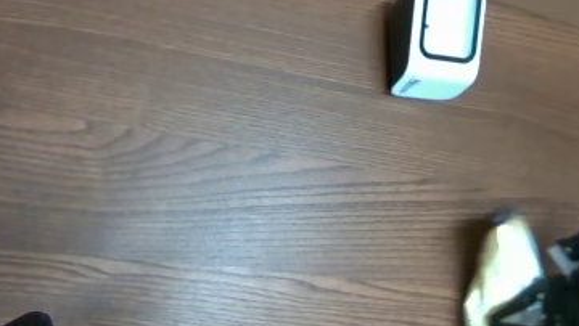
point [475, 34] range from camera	22.0 inches.
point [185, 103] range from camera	20.7 inches.
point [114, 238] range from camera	19.0 inches.
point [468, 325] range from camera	21.7 inches.
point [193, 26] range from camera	21.5 inches.
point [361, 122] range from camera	22.9 inches.
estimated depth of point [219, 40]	21.7 inches.
